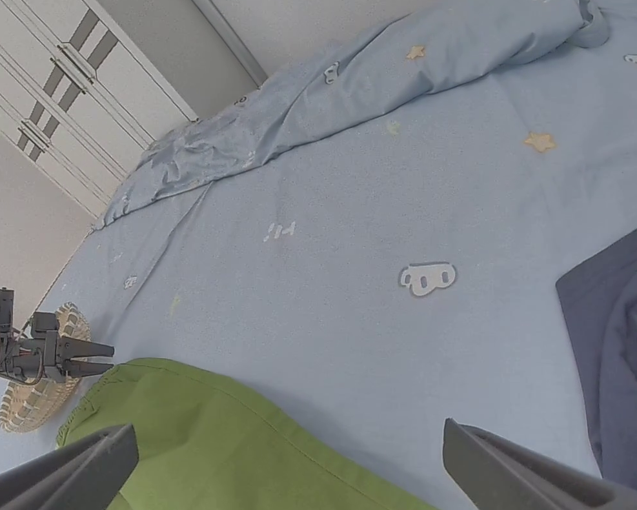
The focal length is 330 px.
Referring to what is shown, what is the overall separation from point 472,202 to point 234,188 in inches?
18.22

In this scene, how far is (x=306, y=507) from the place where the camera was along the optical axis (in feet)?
0.578

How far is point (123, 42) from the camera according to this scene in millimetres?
1042

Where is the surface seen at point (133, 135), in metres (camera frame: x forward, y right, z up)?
(1.449, -0.902, 0.603)

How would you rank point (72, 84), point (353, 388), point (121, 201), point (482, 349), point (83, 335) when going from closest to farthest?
point (482, 349) → point (353, 388) → point (83, 335) → point (121, 201) → point (72, 84)

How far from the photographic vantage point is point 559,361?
191 millimetres

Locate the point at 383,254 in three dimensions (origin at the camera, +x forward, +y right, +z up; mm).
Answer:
(334, 65, 1)

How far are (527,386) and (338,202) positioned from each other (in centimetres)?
30.3

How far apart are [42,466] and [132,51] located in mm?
1491

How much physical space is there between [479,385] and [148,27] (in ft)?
5.163

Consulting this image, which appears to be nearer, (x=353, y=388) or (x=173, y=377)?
(x=353, y=388)

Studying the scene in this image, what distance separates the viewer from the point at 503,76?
1.386 ft

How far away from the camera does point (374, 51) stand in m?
0.561

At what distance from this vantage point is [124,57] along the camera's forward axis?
110.0 centimetres

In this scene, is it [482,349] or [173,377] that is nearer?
[482,349]

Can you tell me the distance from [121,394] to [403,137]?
507mm

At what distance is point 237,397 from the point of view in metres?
0.260

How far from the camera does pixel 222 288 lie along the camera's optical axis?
0.440m

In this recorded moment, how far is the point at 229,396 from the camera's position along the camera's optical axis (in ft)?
0.874

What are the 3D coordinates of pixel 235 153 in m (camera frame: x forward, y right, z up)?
(0.695, -0.179, 0.221)

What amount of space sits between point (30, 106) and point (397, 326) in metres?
2.210

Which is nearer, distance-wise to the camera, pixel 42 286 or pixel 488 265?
pixel 488 265

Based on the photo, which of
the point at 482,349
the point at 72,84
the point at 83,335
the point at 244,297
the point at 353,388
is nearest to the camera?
the point at 482,349
